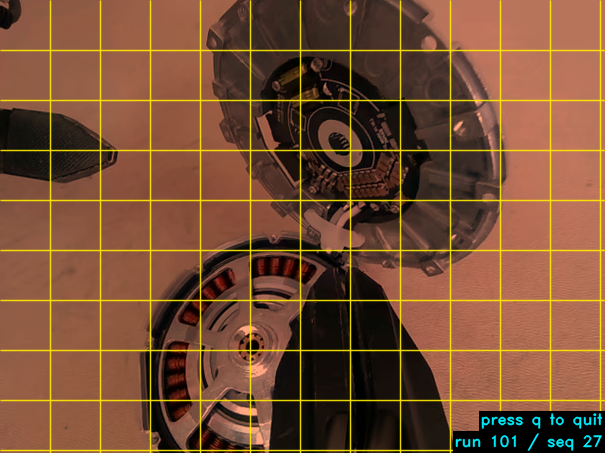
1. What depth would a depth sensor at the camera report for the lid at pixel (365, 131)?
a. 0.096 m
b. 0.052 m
a. 0.096 m
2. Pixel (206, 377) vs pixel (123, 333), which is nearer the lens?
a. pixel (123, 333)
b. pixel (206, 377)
b. pixel (206, 377)
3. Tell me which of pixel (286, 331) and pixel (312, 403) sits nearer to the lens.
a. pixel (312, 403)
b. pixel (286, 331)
a. pixel (312, 403)
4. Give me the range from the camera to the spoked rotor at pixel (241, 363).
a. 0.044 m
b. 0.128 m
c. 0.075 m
b. 0.128 m
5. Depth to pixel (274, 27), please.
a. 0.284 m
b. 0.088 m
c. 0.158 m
b. 0.088 m
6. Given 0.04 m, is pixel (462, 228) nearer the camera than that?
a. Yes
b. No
b. No
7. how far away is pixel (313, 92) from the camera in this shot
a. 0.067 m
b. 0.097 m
b. 0.097 m
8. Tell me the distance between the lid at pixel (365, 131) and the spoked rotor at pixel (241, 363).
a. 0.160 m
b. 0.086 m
b. 0.086 m
